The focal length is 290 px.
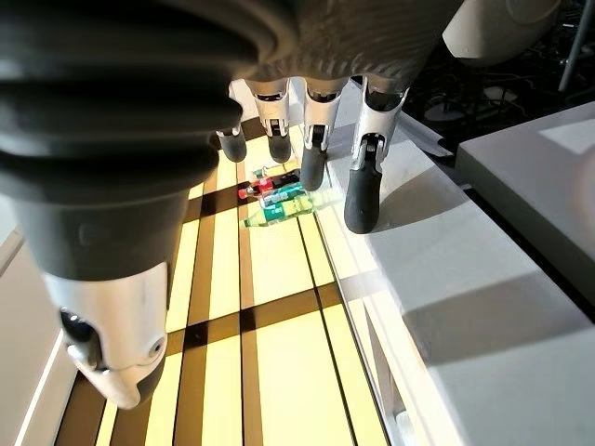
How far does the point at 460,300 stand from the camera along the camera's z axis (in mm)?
105

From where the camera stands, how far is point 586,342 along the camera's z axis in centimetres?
8.8

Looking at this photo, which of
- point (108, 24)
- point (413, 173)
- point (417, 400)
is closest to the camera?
point (108, 24)

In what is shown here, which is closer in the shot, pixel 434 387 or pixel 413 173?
pixel 434 387

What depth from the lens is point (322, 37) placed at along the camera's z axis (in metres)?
0.070

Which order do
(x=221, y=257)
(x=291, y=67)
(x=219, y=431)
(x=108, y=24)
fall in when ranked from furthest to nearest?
(x=221, y=257) → (x=219, y=431) → (x=291, y=67) → (x=108, y=24)

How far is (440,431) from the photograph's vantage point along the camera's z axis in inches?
3.73

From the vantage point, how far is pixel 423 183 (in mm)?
142

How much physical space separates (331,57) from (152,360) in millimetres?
93

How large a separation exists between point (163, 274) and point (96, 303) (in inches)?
0.57

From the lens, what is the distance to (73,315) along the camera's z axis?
0.064 meters

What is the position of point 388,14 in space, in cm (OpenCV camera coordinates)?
(2.3, -5.0, 6.6)

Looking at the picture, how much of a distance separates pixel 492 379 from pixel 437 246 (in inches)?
1.96

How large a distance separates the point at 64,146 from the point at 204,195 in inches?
46.77

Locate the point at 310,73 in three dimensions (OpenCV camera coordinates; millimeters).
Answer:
(7, -46, 83)

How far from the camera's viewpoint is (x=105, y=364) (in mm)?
72

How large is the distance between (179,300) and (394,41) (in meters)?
0.954

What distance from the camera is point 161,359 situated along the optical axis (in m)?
0.083

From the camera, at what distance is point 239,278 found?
34.99 inches

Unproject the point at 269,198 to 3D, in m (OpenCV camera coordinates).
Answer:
(-0.048, -0.128, 0.952)

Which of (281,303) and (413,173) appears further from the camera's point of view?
(281,303)

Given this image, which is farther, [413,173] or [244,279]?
[244,279]

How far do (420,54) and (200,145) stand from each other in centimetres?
6.5
